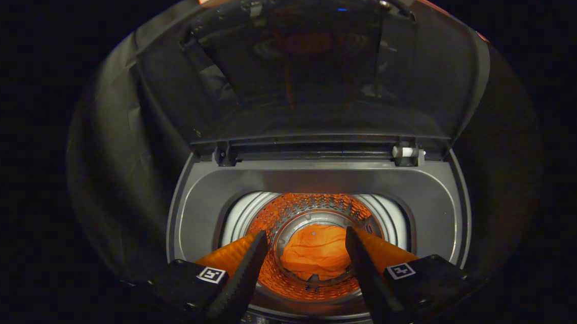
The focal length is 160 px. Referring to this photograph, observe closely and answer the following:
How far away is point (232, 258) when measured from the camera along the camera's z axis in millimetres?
93

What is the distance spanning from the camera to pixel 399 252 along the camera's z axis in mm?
78

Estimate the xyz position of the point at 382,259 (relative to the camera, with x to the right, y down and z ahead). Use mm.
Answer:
(61, 76, 76)

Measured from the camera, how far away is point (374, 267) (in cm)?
7.0

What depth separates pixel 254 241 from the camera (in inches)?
4.95

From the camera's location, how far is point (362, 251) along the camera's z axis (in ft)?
0.311

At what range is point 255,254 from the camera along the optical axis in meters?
0.107

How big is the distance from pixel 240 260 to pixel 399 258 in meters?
0.113

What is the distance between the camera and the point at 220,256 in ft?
0.307

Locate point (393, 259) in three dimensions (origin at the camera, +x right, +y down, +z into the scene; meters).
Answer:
(0.069, 0.076, 0.072)

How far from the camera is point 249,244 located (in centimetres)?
12.0
